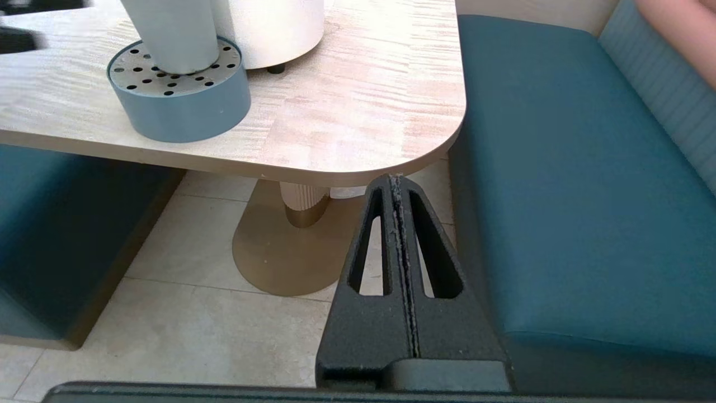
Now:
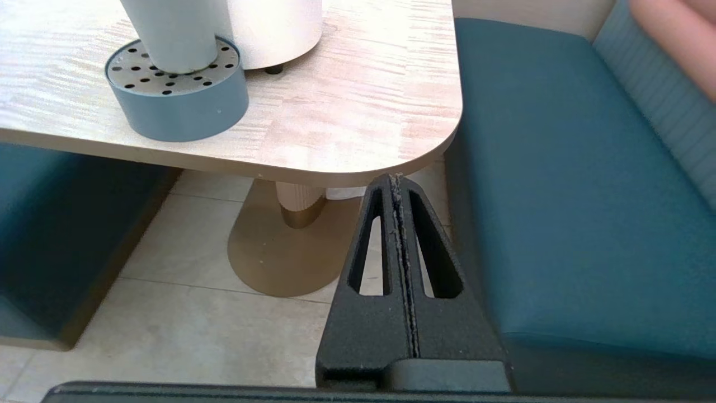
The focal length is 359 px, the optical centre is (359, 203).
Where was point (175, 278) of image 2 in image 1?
[180, 278]
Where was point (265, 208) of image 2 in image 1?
[269, 207]
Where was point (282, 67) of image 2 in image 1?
[284, 66]
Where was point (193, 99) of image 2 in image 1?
[194, 100]
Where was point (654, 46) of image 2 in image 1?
[661, 40]
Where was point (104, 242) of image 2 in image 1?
[110, 242]
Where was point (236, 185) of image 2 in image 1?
[241, 185]
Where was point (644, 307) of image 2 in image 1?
[652, 306]
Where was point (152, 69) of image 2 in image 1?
[154, 70]
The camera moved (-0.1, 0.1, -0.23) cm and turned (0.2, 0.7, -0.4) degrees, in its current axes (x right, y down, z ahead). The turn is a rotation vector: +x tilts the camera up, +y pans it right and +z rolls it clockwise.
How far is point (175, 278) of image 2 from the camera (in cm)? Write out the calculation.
In image 1: (180, 278)
Lens distortion: small
With the camera's turn undone = (180, 278) rotated by (-0.2, -0.7, 0.4) degrees = (174, 279)
Parallax in x = 174 - 175 = -1 px, too small to triangulate
Estimated depth: about 98.0 cm
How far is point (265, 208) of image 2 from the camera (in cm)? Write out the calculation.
In image 1: (269, 207)
Lens distortion: small
With the camera's turn undone = (269, 207) rotated by (-0.2, -0.7, 0.4) degrees = (264, 208)
Parallax in x = 264 - 265 = -1 px, too small to triangulate
Estimated depth: about 114.1 cm
